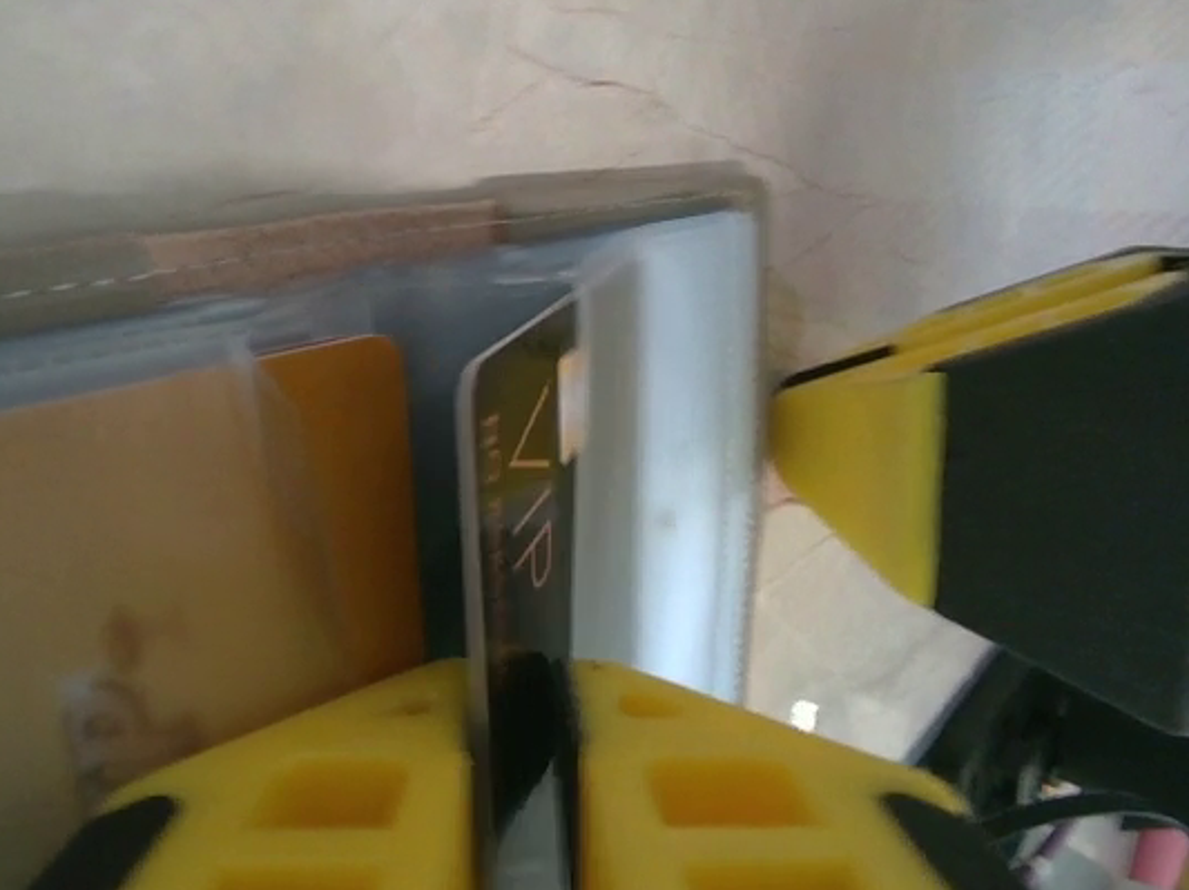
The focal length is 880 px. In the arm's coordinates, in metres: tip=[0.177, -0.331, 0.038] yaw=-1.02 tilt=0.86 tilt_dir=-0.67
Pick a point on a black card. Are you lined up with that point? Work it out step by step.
Black card: pixel (529, 485)
Where the gripper would land if lowered straight down: (527, 706)
Offset right in the picture ≈ -0.003 m
Offset up in the picture ≈ 0.026 m
Picture right, in the arm's axes = (cos(yaw), sin(yaw)) = (cos(-1.02), sin(-1.02)) = (0.523, -0.852)
Picture up, in the arm's axes = (-sin(yaw), cos(yaw)) = (0.852, 0.523)
Move = offset right × picture right + offset up × picture up = -0.003 × (0.523, -0.852) + 0.026 × (0.852, 0.523) = (0.021, 0.016) m
New position = tip + move = (0.177, -0.331) + (0.021, 0.016) = (0.198, -0.315) m
Distance to move = √(0.021² + 0.016²) = 0.026 m
Lined up (within 0.02 m)? 0.026 ≥ 0.02, so no
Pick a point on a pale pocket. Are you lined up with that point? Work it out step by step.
Pale pocket: pixel (690, 395)
Where the gripper would land if lowered straight down: (527, 706)
Offset right in the picture ≈ 0.047 m
Offset up in the picture ≈ 0.025 m
Picture right, in the arm's axes = (cos(yaw), sin(yaw)) = (cos(-1.02), sin(-1.02)) = (0.523, -0.852)
Picture up, in the arm's axes = (-sin(yaw), cos(yaw)) = (0.852, 0.523)
Move = offset right × picture right + offset up × picture up = 0.047 × (0.523, -0.852) + 0.025 × (0.852, 0.523) = (0.046, -0.027) m
New position = tip + move = (0.177, -0.331) + (0.046, -0.027) = (0.223, -0.358) m
Distance to move = √(0.046² + (-0.027)²) = 0.053 m
Lined up (within 0.02 m)? 0.053 ≥ 0.02, so no
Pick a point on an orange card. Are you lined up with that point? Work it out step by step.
Orange card: pixel (337, 485)
Where the gripper would land if lowered straight down: (527, 706)
Offset right in the picture ≈ -0.017 m
Offset up in the picture ≈ 0.027 m
Picture right, in the arm's axes = (cos(yaw), sin(yaw)) = (cos(-1.02), sin(-1.02)) = (0.523, -0.852)
Picture up, in the arm's axes = (-sin(yaw), cos(yaw)) = (0.852, 0.523)
Move = offset right × picture right + offset up × picture up = -0.017 × (0.523, -0.852) + 0.027 × (0.852, 0.523) = (0.014, 0.029) m
New position = tip + move = (0.177, -0.331) + (0.014, 0.029) = (0.191, -0.302) m
Distance to move = √(0.014² + 0.029²) = 0.032 m
Lined up (within 0.02 m)? 0.032 ≥ 0.02, so no
